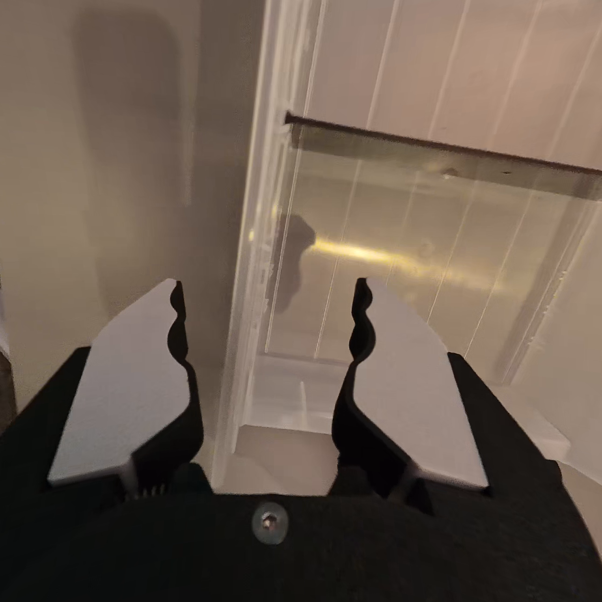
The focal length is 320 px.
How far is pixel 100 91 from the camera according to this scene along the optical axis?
0.508 ft

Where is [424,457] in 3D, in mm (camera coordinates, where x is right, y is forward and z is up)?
(24, 65, -31)

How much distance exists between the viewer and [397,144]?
0.181 m

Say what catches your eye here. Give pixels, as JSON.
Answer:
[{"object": "clear plastic bin", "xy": [263, 254]}, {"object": "clear divider", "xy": [469, 163]}]

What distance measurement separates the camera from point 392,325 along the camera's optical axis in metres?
0.102

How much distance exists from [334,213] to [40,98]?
0.549 ft

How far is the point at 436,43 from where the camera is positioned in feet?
0.546

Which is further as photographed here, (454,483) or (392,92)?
(392,92)

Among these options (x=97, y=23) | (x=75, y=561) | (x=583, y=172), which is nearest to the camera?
(x=75, y=561)

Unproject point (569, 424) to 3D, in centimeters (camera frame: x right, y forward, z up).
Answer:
(15.8, 20.6, -7.3)

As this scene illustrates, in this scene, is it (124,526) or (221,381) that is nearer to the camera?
(124,526)

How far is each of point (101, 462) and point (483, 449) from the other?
75 mm

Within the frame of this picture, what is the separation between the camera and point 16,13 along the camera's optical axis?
0.140 metres

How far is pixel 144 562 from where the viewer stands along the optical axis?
4.3 cm

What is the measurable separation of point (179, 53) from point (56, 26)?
0.195ft

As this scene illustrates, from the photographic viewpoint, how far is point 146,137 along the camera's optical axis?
165mm

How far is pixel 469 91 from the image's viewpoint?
0.577ft
